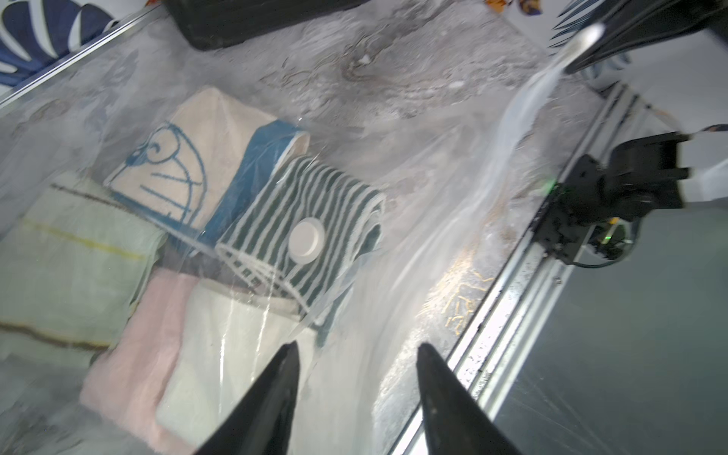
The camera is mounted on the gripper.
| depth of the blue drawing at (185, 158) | 37.8 cm. |
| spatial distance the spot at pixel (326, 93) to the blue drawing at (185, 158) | 23.8 cm. |
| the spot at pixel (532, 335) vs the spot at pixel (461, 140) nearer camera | The spot at pixel (532, 335). |
